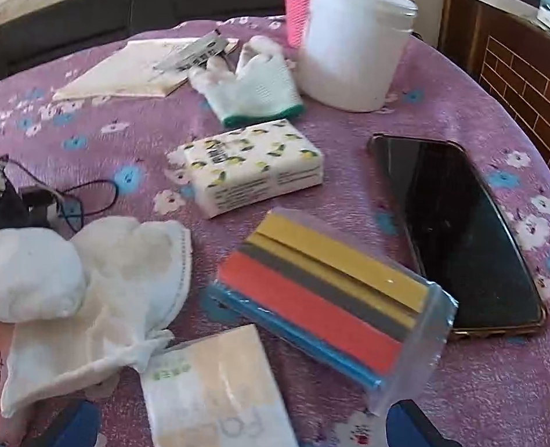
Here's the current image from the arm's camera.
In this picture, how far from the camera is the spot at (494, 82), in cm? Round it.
92cm
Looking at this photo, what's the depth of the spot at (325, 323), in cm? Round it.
13cm
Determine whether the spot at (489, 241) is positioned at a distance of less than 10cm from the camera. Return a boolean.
false
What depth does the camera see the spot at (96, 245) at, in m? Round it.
0.16m
